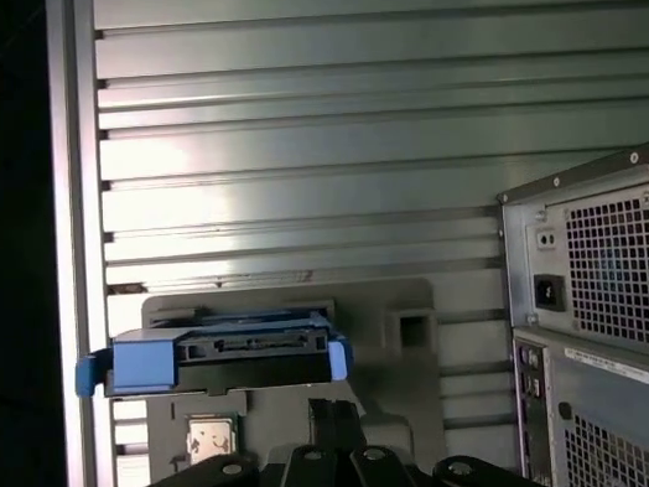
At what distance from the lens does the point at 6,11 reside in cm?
115.4

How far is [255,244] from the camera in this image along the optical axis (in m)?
0.370

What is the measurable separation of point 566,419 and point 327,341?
18.1 centimetres

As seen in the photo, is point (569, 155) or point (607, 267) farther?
point (569, 155)

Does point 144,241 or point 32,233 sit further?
point 32,233

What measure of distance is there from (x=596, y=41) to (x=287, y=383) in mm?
369

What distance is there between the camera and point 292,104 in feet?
1.235

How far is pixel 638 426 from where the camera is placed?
0.242m

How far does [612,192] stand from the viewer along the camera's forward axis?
0.269 meters

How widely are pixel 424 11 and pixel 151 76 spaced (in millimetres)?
220

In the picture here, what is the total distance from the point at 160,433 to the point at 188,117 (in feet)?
0.773

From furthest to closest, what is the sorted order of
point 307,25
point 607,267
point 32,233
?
point 32,233 > point 307,25 > point 607,267

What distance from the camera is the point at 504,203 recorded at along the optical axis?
1.213 feet

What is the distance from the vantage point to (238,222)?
1.214 ft

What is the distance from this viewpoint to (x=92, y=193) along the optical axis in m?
0.361

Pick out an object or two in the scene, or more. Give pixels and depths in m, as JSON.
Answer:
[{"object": "ribbed aluminium table", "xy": [338, 79], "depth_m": 0.380}, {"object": "computer case", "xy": [606, 290], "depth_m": 0.282}, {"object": "disk", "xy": [229, 350], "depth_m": 0.214}]

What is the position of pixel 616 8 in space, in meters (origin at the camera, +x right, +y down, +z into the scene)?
(0.234, -0.189, 0.397)

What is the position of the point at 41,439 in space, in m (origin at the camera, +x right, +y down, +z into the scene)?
(-0.670, 0.464, 1.125)
